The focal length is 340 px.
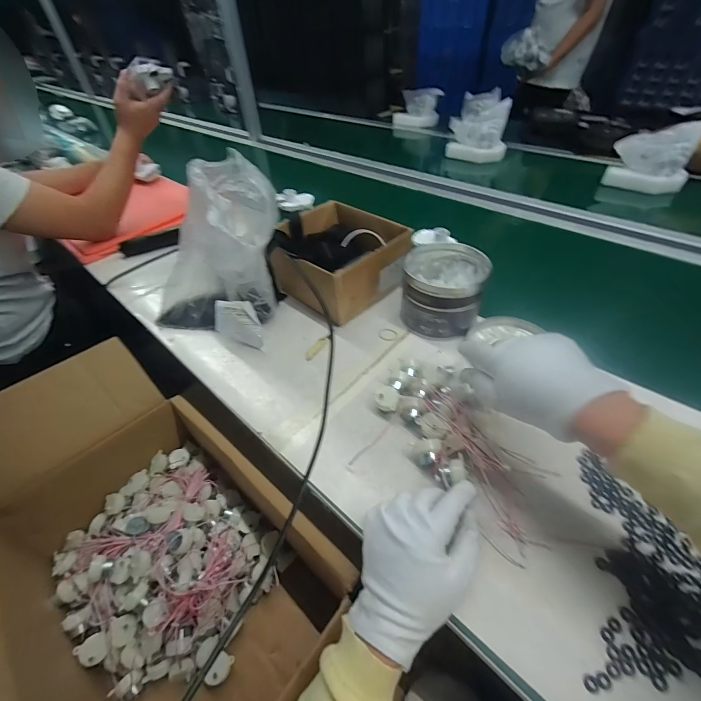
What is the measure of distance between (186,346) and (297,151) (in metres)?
1.081

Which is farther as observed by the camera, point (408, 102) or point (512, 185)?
point (512, 185)

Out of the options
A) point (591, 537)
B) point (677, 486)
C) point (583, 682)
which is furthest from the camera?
point (591, 537)

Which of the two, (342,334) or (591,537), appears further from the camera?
(342,334)

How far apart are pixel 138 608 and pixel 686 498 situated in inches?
23.78

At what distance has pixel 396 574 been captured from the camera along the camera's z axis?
0.959 ft

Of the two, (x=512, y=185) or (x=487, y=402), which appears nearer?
(x=487, y=402)

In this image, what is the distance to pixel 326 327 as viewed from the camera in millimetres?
561

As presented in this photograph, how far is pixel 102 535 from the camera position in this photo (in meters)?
0.518

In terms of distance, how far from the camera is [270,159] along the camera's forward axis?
1.426m

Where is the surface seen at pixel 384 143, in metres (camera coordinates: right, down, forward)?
(0.153, -0.934, 1.511)

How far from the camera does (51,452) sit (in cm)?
49.6

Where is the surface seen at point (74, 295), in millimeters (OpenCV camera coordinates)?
(-823, -164, 1000)

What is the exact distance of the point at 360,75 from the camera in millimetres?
1442

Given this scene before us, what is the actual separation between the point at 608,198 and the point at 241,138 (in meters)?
1.333

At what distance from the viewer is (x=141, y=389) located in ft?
1.859

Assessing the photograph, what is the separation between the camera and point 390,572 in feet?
0.967

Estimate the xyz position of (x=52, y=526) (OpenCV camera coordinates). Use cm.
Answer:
(-46.4, 27.4, 52.2)

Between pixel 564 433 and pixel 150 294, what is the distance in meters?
0.743

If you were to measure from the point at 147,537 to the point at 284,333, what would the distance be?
367 millimetres

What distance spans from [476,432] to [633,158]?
0.936m

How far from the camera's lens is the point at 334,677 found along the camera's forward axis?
269 mm

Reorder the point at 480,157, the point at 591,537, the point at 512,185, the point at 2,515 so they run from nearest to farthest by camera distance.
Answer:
the point at 591,537 < the point at 2,515 < the point at 480,157 < the point at 512,185
